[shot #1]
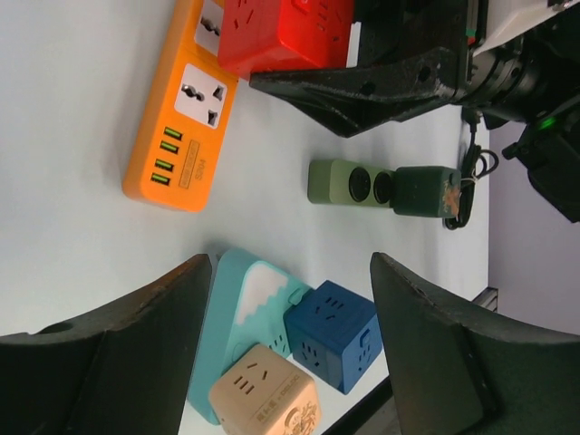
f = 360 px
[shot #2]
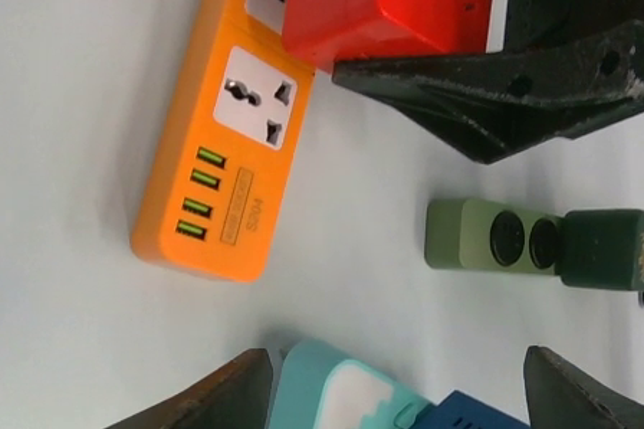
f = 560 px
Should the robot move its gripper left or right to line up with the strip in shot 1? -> left
